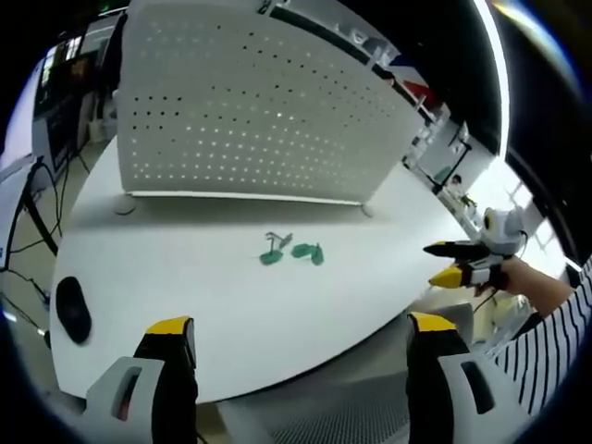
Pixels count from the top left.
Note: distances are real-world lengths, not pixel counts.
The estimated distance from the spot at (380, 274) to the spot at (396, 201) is 0.565 meters.
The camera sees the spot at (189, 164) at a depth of 0.318 meters.
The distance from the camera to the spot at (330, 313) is 0.329 meters.
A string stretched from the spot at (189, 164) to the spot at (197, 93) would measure 0.138 meters.
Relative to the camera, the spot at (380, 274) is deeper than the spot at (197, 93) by 0.231 meters.
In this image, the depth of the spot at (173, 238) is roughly 0.296 meters.
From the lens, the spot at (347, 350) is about 0.288 meters away.
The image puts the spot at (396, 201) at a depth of 0.885 meters.
